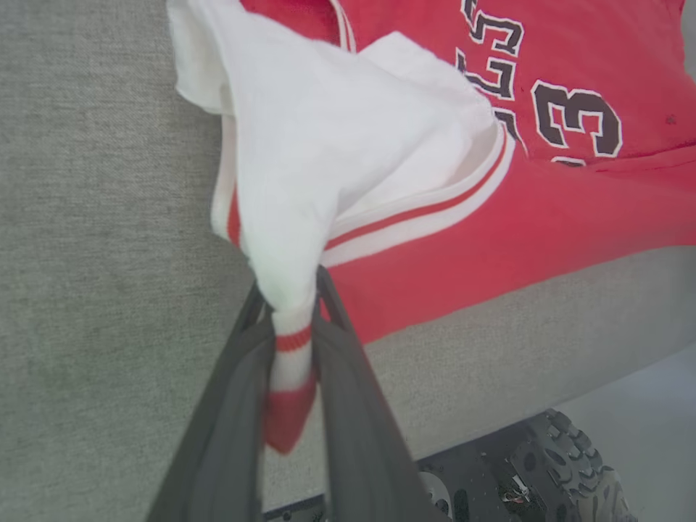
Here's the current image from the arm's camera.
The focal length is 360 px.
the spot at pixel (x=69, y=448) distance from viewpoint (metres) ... 0.122
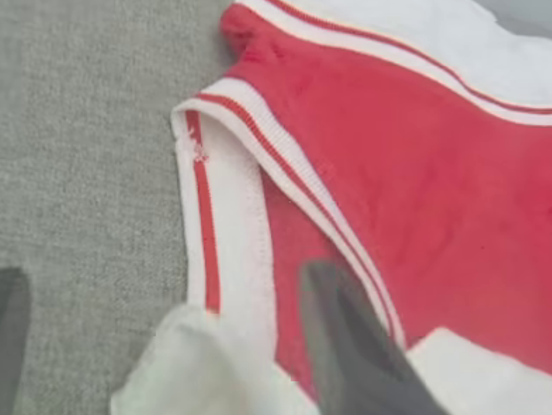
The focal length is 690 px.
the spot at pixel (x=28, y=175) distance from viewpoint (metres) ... 0.174
